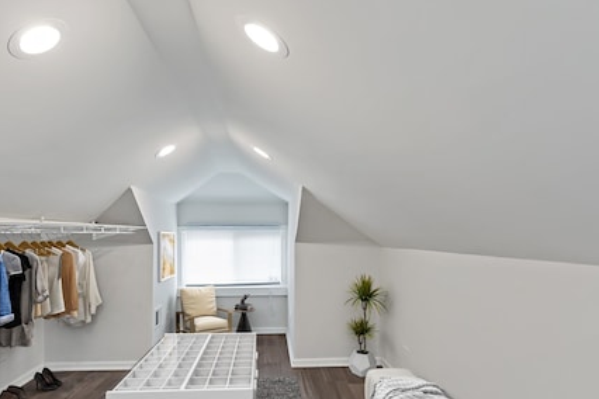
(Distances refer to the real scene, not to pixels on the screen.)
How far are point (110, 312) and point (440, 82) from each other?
4.90 m

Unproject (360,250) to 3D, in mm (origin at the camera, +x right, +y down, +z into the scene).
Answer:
(723, 626, 5502)

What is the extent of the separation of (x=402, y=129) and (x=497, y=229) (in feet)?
2.69

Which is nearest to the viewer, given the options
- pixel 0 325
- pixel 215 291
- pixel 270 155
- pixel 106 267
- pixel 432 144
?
pixel 432 144

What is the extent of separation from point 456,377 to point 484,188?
1.95 metres

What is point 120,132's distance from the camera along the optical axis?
3463 millimetres

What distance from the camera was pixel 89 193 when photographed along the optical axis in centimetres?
433

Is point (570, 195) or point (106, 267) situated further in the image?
point (106, 267)

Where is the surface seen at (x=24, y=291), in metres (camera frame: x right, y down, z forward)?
(-2.31, 0.77, 3.63)

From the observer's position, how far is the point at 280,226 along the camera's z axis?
25.1 ft

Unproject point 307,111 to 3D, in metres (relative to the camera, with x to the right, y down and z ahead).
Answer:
(0.04, -0.48, 2.58)

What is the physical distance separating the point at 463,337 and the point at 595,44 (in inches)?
107

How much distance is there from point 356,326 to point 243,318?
233 centimetres

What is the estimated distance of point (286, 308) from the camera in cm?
742

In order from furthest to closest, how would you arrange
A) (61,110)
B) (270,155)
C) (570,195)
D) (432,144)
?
(270,155)
(61,110)
(432,144)
(570,195)

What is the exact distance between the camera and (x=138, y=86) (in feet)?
9.70

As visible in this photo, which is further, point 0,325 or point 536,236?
point 0,325

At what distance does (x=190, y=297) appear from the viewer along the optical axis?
22.1 ft

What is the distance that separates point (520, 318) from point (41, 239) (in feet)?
14.8

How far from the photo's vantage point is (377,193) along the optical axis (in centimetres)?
325

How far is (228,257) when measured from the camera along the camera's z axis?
24.7ft

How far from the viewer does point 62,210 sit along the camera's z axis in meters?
4.31

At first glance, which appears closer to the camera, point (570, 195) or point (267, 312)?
point (570, 195)
